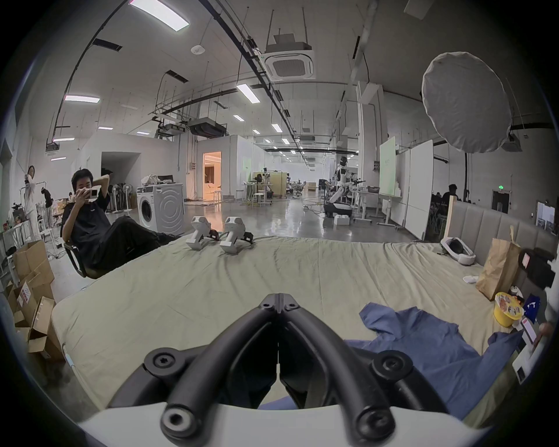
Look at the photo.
By what amount is the point at (210, 192) deeper than the point at (252, 88)? I need it in meters.
3.55 metres
Estimate how far from the lens the point at (238, 97) is. I need it in meters.
5.18 metres
camera to the point at (248, 189) distance pls
I need it in meters.
6.89 metres
I'd like to know the distance between the point at (209, 172) and the point at (191, 191). I need it in meters.
1.24 metres
Estimate, in the real 3D scene, the distance from the point at (252, 88) to the point at (210, 192). I need it in meters.
4.91 metres
How far does the point at (191, 191) lie from the point of view of this shot? I need it in meters.
6.82 metres
Give me the depth of the point at (224, 151). I need it in meters.
6.65 metres
Estimate the distance that separates the point at (238, 97) and the point at (224, 151). I need it in meters.
2.46 metres
